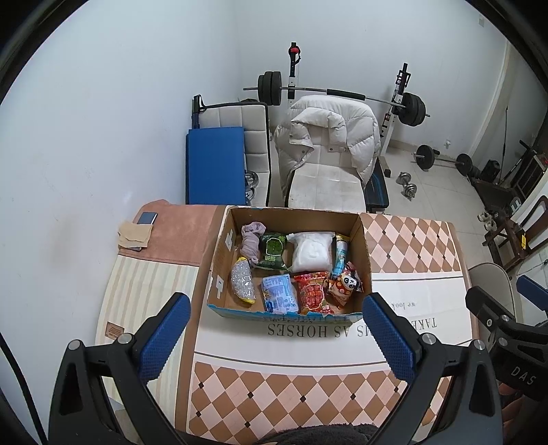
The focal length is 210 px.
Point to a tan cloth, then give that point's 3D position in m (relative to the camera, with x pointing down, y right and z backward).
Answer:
[134, 234], at (0.012, -0.471, -0.578)

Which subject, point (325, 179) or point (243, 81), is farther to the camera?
point (243, 81)

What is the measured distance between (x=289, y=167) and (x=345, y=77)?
1.27 m

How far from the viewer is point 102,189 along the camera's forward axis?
1.505 feet

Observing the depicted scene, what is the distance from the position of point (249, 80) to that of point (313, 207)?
1533 millimetres

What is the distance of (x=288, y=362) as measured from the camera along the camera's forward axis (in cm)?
40.4

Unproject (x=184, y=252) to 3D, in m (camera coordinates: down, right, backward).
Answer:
(0.060, -0.266, -0.567)

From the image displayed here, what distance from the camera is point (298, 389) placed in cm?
36.7

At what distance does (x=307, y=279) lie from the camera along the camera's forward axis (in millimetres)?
483

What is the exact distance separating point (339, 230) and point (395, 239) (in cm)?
20.2

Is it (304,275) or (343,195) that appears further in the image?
(343,195)

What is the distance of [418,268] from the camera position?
20.32 inches

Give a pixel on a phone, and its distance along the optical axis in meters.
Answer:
(147, 217), 0.633 meters

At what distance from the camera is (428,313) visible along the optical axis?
43.8cm

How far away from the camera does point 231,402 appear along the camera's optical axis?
0.35 metres

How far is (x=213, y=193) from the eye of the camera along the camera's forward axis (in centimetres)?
99.2

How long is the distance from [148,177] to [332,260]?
2.371 feet

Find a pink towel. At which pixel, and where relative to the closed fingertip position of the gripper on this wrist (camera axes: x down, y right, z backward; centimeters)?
[178, 229], offset (-4.0, -30.7, -47.9)

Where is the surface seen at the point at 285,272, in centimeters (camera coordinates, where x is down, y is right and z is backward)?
(10.3, 2.3, -52.2)

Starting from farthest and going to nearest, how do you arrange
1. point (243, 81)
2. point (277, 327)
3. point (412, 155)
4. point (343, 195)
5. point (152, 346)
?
1. point (412, 155)
2. point (243, 81)
3. point (343, 195)
4. point (277, 327)
5. point (152, 346)
